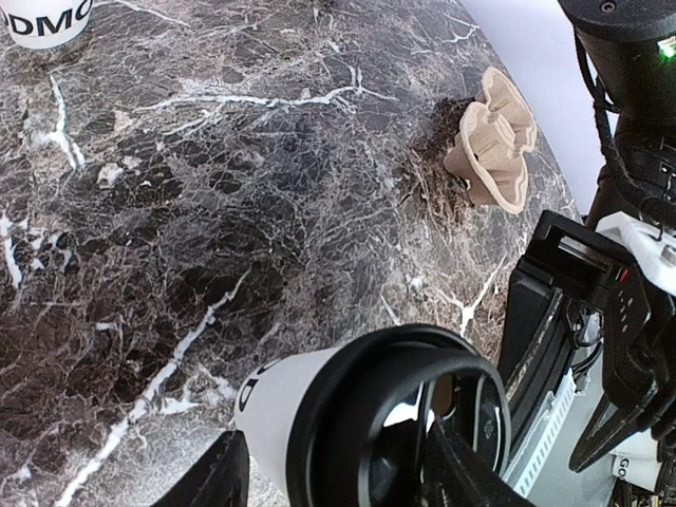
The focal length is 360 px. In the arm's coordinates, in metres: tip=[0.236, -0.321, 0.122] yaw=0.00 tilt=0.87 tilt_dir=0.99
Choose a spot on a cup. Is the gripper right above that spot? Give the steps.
Cup: at (53, 29)
Where the gripper would land: (337, 447)
Offset right in the picture ≈ -0.143 m
Offset up in the picture ≈ 0.200 m
Picture right, in the arm's axes = (cos(yaw), sin(yaw)) = (cos(0.00), sin(0.00)) = (1.000, 0.000)
Picture up, in the arm's axes = (-sin(yaw), cos(yaw)) = (0.000, 1.000)
Move = offset right × picture right + offset up × picture up = -0.143 × (1.000, 0.000) + 0.200 × (0.000, 1.000) = (-0.143, 0.200) m
New position = tip + move = (0.236, -0.321) + (-0.143, 0.200) = (0.093, -0.121) m
Length of the move = √((-0.143)² + 0.200²) = 0.246 m
Lined up (within 0.02 m)? 0.246 ≥ 0.02, so no
